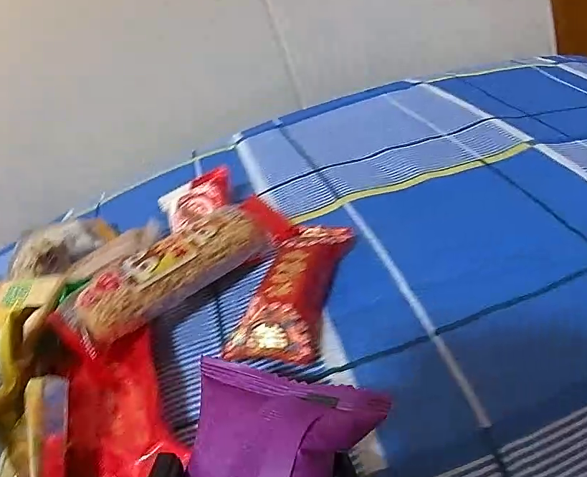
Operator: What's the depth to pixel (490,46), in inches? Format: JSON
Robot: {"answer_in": 18.3}
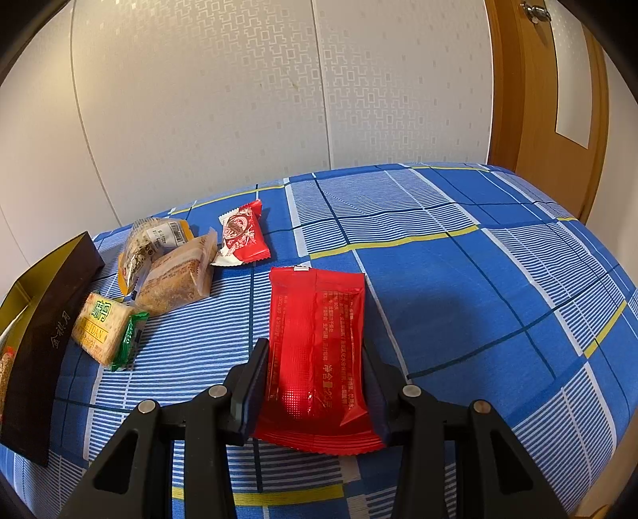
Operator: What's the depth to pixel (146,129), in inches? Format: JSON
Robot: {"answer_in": 10.1}
